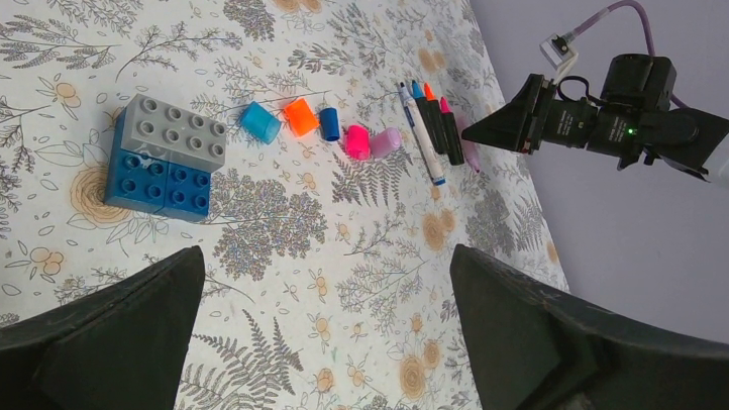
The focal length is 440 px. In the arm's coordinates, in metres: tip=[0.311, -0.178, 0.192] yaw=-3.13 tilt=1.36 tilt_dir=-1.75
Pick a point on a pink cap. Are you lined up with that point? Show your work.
Pink cap: at (358, 134)
Spot straight below the gripper: (137, 317)
Gap right in the picture ≈ 0.182 m
Gap up in the picture ≈ 0.205 m
Picture right, in the arm's axes = (cos(yaw), sin(yaw)) = (cos(-3.13), sin(-3.13)) = (-1.000, -0.012)
Picture up, in the arm's axes = (-sin(yaw), cos(yaw)) = (0.012, -1.000)
Move = gap right × picture right + gap up × picture up = 0.182 × (-1.000, -0.012) + 0.205 × (0.012, -1.000) = (-0.180, -0.207) m
Target = tip + move = (0.311, -0.178) + (-0.180, -0.207) = (0.131, -0.385) m
Length of the move = √((-0.180)² + (-0.207)²) = 0.274 m
Lined up (within 0.02 m)? 0.274 ≥ 0.02, so no
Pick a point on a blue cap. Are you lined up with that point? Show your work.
Blue cap: at (328, 117)
Spot straight below the gripper: (137, 317)
Gap right in the picture ≈ 0.142 m
Gap up in the picture ≈ 0.209 m
Picture right, in the arm's axes = (cos(yaw), sin(yaw)) = (cos(-3.13), sin(-3.13)) = (-1.000, -0.012)
Picture up, in the arm's axes = (-sin(yaw), cos(yaw)) = (0.012, -1.000)
Move = gap right × picture right + gap up × picture up = 0.142 × (-1.000, -0.012) + 0.209 × (0.012, -1.000) = (-0.139, -0.211) m
Target = tip + move = (0.311, -0.178) + (-0.139, -0.211) = (0.172, -0.389) m
Length of the move = √((-0.139)² + (-0.211)²) = 0.253 m
Lined up (within 0.02 m)? 0.253 ≥ 0.02, so no
